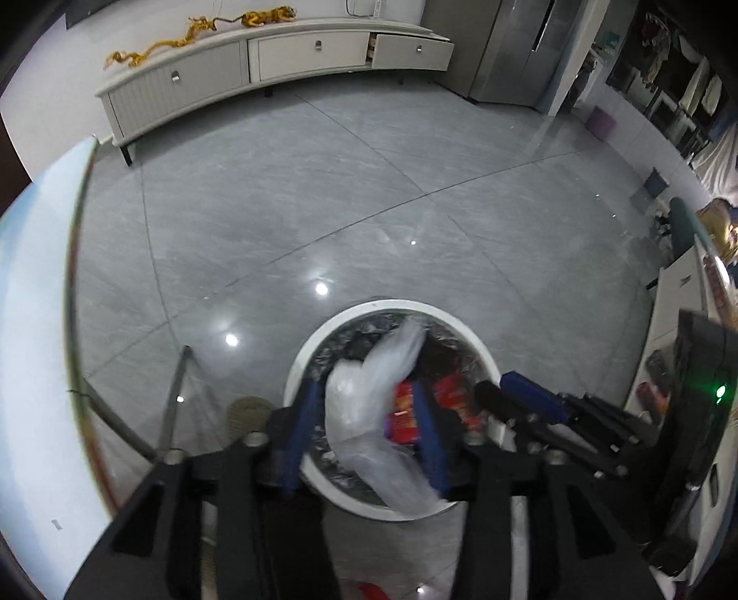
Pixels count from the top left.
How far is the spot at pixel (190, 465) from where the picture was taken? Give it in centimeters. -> 6.9 cm
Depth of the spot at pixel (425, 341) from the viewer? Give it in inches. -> 12.5 in
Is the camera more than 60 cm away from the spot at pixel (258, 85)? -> yes
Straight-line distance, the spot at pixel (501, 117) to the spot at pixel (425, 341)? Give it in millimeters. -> 1725 mm
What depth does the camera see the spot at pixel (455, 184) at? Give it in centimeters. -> 85.6 cm
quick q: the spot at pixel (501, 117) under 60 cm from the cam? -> no
